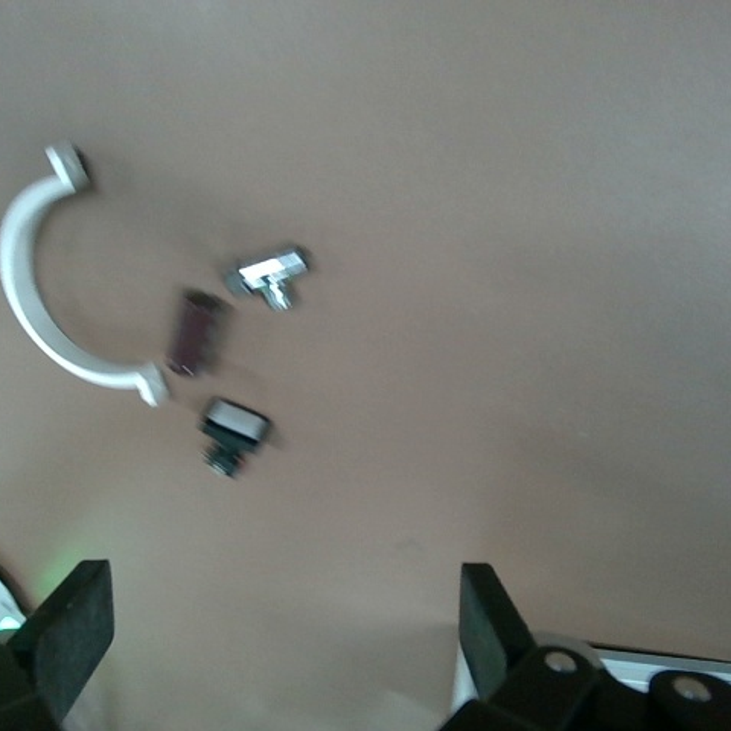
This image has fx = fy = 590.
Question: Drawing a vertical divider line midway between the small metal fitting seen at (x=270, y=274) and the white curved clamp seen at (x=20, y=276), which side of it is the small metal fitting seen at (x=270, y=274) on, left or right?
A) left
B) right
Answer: B

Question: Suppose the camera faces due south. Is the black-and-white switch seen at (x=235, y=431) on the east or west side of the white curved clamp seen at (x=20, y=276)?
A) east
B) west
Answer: B

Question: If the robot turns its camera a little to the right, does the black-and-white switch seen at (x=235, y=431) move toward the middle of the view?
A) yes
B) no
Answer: B

